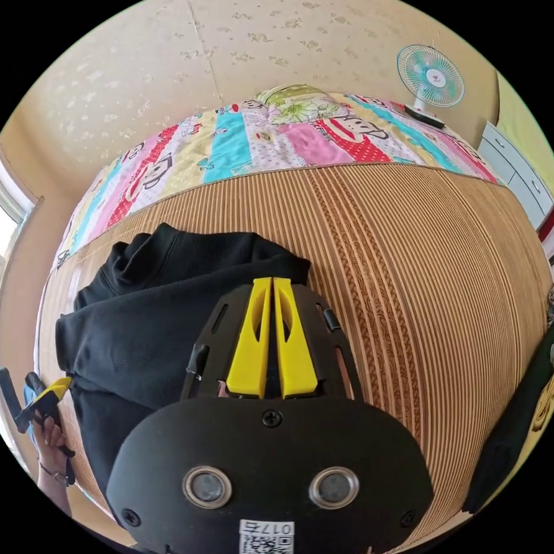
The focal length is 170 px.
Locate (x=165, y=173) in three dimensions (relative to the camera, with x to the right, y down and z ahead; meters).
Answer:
(-0.343, -0.326, 0.424)

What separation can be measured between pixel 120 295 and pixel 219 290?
20.1cm

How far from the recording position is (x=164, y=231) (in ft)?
0.84

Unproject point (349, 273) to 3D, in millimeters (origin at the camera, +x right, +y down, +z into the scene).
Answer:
(100, -5, 229)

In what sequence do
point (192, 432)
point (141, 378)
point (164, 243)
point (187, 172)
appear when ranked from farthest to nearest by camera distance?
point (187, 172) → point (164, 243) → point (141, 378) → point (192, 432)

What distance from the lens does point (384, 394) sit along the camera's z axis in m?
0.16

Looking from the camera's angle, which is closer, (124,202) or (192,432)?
(192,432)

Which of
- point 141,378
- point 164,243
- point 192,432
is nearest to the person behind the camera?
point 192,432

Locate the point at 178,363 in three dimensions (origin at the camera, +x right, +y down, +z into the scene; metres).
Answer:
(-0.114, 0.100, 0.168)

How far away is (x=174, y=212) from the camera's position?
31.9 cm

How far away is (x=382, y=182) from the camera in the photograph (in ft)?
0.98

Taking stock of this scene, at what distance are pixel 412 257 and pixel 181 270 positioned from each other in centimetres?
35.2

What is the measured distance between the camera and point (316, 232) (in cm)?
26.2

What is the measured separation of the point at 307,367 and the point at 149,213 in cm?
45.6

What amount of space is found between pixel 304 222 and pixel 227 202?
151mm

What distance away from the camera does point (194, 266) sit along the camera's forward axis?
233 millimetres

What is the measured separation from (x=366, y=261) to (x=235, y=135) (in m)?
0.59

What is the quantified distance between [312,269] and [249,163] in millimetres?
321

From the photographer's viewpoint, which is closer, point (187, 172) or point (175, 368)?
point (175, 368)

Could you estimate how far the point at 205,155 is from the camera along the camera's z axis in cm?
43.0

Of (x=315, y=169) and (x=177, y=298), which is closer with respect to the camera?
(x=177, y=298)

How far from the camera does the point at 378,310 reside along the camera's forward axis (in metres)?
0.20

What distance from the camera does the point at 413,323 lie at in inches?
7.35
